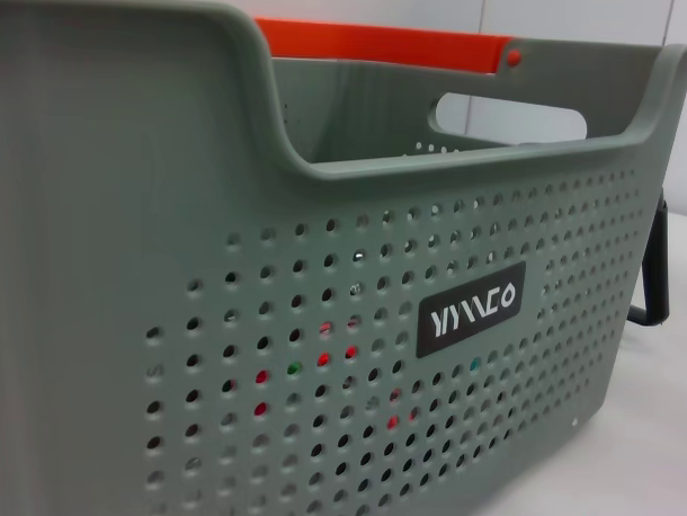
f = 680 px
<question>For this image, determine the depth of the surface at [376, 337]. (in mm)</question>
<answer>Approximately 210 millimeters.</answer>
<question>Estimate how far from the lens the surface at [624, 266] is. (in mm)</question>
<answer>About 327 millimeters from the camera.</answer>
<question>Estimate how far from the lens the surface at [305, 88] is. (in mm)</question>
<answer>Around 470 millimeters.</answer>
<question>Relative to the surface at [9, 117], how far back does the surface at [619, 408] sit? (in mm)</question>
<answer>by 262 millimeters</answer>
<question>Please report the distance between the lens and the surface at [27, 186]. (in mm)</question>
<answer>Its depth is about 133 millimeters.</answer>
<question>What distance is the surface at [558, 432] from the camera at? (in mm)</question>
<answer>That's 323 millimeters.</answer>
